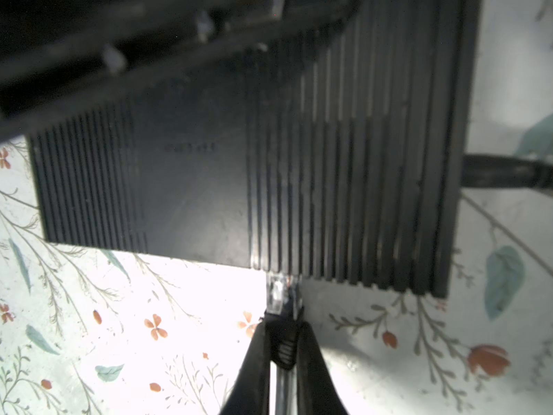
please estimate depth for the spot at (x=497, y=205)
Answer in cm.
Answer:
6.8
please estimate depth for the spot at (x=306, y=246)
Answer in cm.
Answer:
6.1
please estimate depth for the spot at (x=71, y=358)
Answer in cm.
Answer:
15.4
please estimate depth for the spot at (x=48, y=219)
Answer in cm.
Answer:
9.4
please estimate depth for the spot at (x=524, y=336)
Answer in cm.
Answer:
7.2
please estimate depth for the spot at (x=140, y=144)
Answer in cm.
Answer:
7.4
